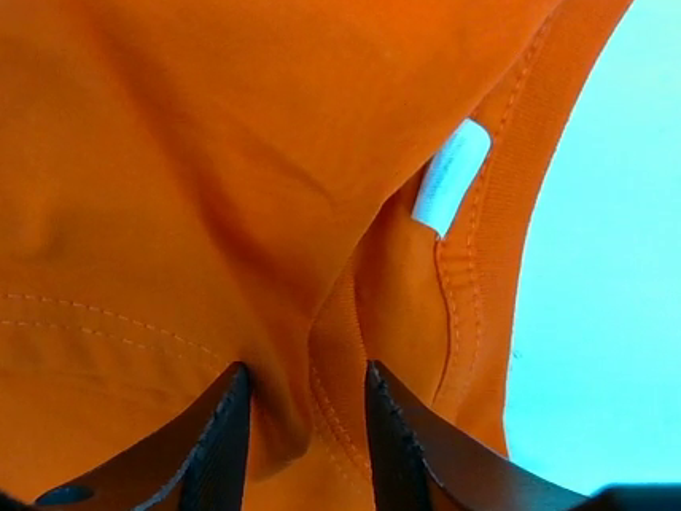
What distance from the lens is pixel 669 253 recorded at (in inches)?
7.21

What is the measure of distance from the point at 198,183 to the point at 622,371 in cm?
13.9

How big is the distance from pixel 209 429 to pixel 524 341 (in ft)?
0.364

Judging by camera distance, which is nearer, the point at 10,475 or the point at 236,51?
the point at 236,51

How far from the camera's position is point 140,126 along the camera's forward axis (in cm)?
13.8

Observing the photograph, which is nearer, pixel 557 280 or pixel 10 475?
pixel 10 475

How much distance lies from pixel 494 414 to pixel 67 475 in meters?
0.121

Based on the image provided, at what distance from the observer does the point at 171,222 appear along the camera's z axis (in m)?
0.144

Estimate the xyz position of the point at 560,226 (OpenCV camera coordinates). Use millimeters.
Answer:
(60, -8, 173)

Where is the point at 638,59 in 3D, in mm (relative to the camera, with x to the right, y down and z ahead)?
(75, -49, 163)

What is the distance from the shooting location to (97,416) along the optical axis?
15.7 cm

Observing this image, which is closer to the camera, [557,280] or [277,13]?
[277,13]

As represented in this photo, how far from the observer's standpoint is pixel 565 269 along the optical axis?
0.583 ft

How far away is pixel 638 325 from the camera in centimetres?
18.9

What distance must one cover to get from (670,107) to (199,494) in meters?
0.154

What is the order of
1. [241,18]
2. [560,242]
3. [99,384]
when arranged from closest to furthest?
[241,18] → [99,384] → [560,242]

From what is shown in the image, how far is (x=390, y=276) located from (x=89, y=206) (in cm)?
7.3

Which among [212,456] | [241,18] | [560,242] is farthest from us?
[560,242]

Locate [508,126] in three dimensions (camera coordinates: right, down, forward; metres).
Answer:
(0.041, -0.032, 0.158)

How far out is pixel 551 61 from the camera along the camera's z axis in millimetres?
155

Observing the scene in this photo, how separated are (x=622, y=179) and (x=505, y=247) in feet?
0.124

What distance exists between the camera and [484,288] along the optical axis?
0.547ft

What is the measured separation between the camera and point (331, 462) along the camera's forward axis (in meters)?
0.174
